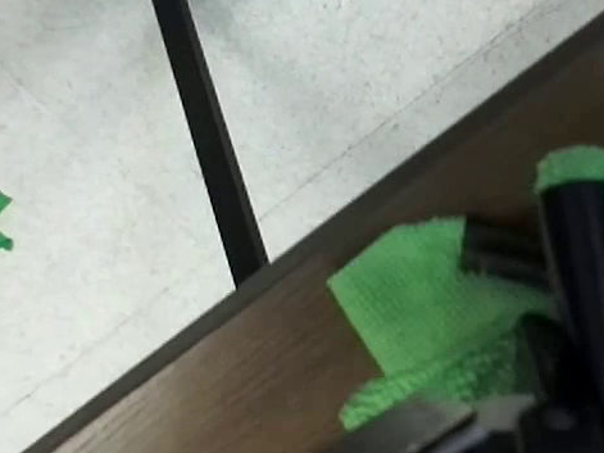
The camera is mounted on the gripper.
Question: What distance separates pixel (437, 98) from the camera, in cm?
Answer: 97.4 cm.

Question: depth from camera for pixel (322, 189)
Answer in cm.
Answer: 105.6 cm.

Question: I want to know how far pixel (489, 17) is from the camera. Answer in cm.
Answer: 91.8 cm.

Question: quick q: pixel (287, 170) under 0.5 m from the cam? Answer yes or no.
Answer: No.

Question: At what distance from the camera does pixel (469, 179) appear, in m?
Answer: 0.215 m.

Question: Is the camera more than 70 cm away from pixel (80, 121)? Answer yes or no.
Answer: Yes.

